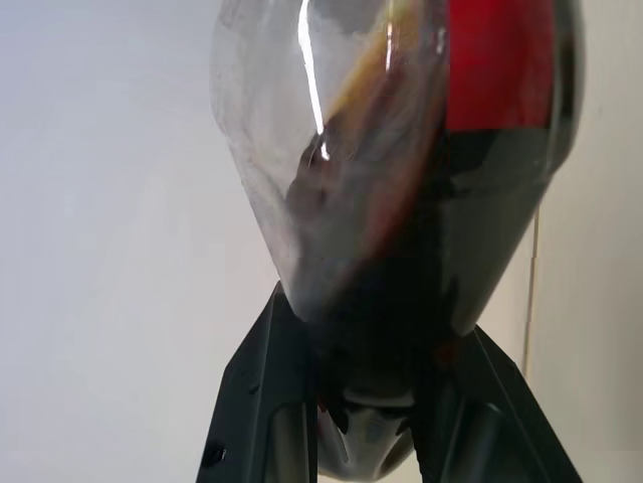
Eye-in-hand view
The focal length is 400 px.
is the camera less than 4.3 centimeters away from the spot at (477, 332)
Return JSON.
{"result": false}

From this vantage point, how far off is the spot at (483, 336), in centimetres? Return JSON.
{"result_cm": 7.7}

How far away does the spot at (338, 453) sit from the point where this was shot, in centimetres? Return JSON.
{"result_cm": 8.2}

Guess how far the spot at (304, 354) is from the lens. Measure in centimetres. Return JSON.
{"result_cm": 6.8}

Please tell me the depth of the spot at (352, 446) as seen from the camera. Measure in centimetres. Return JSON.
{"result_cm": 7.9}

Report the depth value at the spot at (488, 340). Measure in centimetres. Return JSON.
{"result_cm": 7.6}

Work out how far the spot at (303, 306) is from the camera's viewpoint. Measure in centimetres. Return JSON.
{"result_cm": 6.7}

